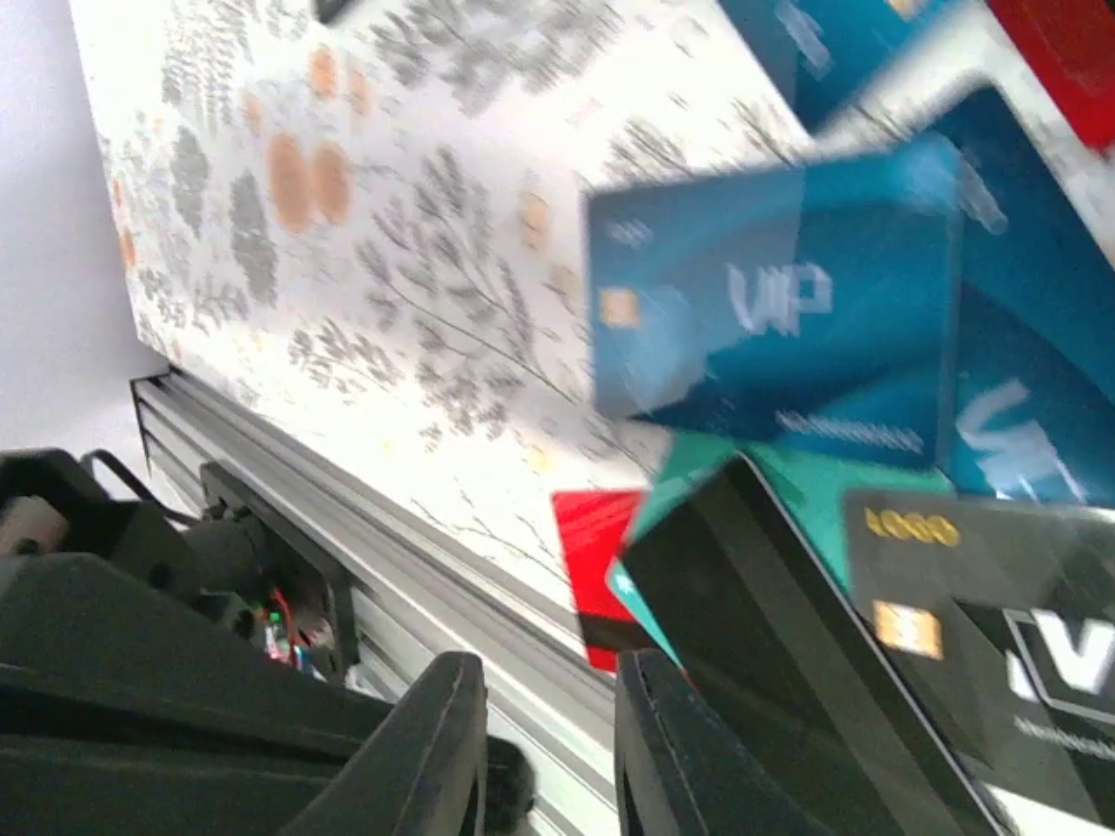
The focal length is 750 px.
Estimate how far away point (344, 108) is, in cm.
25.9
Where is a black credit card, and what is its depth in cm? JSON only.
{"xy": [790, 671], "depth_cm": 16.0}
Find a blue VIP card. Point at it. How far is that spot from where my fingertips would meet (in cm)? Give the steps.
Where the fingertips would meet: pixel (560, 690), depth ≈ 9.5 cm
Blue VIP card: pixel (774, 270), depth ≈ 14.3 cm
Ahead = object depth − fingertip depth = 14.3 − 9.5 = 4.8 cm
Right of the fingertips ≈ 4.2 cm
Down from the fingertips ≈ -6.3 cm
Straight-line distance = √(ahead² + right² + down²) = √(4.8² + 4.2² + (-6.3)²) = 9.0 cm
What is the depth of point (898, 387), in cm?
12.8
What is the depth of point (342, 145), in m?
0.266
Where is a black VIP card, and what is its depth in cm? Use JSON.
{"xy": [1077, 626], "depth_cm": 11.4}
